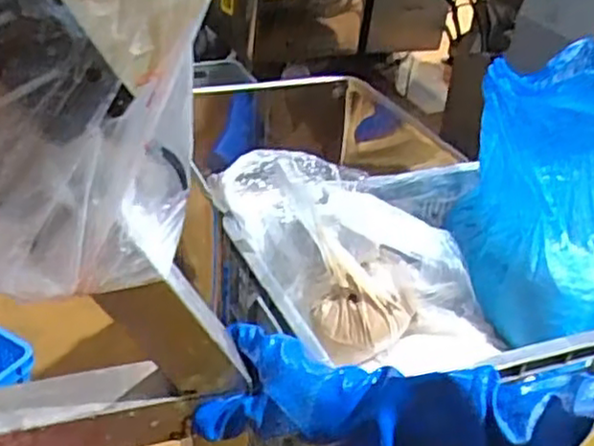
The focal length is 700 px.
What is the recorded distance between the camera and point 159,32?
0.375 m

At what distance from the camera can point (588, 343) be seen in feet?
2.542

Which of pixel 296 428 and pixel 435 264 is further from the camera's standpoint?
pixel 435 264

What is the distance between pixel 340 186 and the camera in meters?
0.998

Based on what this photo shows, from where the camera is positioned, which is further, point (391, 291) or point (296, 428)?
point (391, 291)

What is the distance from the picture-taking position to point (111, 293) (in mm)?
467

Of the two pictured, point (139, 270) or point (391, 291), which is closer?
point (139, 270)

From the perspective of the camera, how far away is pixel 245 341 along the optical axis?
1.970 feet

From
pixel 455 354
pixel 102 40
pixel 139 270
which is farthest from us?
pixel 455 354

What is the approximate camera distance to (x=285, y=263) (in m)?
0.961

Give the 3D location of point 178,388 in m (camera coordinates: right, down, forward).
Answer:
(-0.094, 0.132, 0.551)

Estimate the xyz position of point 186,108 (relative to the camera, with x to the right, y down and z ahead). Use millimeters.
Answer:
(-73, -76, 460)

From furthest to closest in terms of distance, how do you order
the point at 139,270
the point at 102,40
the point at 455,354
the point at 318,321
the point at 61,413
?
the point at 455,354 → the point at 318,321 → the point at 61,413 → the point at 139,270 → the point at 102,40

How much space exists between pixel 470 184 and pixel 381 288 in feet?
0.946

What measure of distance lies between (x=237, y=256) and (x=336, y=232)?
13.2 cm

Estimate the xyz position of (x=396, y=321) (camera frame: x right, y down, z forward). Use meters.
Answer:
(0.120, 0.121, 0.875)

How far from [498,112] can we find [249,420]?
549 mm

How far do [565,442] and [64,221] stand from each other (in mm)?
366

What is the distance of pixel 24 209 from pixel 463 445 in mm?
344

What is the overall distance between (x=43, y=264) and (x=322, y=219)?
0.504 metres

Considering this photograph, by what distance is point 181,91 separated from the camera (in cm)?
43.9

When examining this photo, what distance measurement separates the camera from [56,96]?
36.3 centimetres

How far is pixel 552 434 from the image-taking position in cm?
49.8
